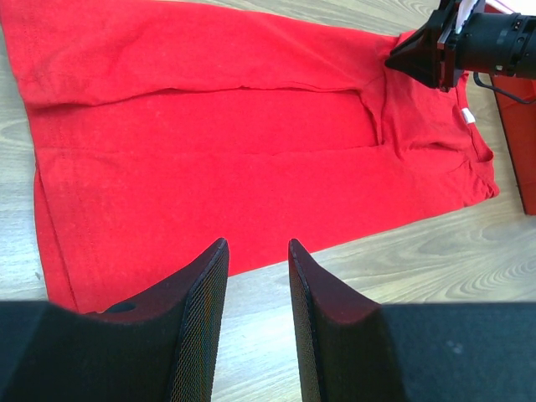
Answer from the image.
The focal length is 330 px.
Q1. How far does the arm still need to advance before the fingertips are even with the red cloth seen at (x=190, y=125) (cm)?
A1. 17 cm

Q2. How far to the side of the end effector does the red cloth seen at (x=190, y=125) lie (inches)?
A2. 3 in to the left

